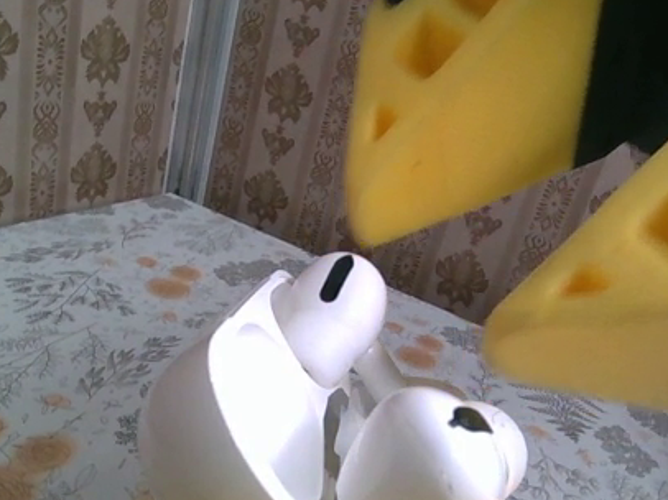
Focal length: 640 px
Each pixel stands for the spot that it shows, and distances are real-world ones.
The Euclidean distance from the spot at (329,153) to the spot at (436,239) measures 172 mm.
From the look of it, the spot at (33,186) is 706 mm from the camera.
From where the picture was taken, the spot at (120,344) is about 503 mm away.
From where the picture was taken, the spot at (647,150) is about 145 mm away.
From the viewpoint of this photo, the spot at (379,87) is 106 mm away.
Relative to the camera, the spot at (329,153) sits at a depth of 814 mm.
